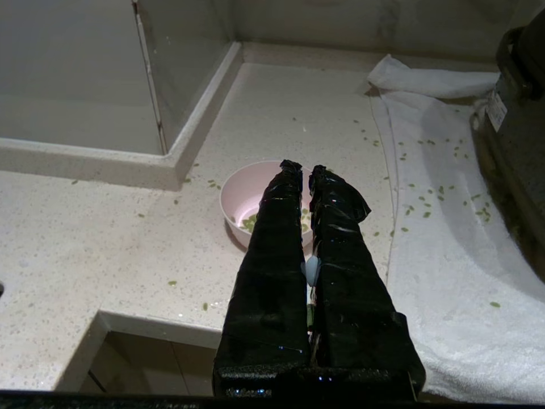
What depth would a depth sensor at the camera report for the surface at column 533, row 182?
0.385 metres
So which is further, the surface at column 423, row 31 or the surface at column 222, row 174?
The surface at column 423, row 31
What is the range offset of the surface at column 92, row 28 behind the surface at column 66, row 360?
0.050 metres
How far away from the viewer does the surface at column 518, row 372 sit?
0.312 metres
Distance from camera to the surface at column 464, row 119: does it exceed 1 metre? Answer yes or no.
No
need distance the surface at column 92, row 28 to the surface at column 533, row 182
0.463 metres
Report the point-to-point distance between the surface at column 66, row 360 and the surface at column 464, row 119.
0.624 metres
